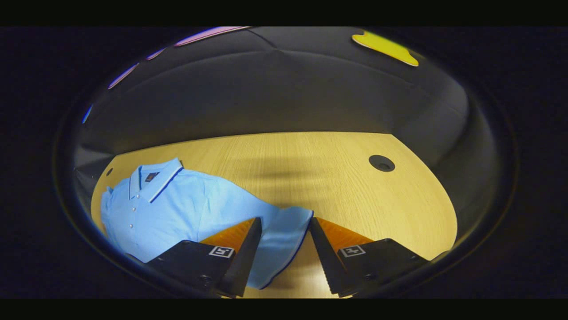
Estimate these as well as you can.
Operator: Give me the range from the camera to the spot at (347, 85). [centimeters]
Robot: 21.2 centimetres
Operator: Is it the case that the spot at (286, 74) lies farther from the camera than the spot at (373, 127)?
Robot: no
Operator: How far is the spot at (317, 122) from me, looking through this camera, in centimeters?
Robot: 31.2 centimetres
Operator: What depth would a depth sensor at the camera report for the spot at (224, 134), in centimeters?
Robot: 32.6 centimetres
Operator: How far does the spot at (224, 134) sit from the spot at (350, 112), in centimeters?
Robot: 34.1 centimetres
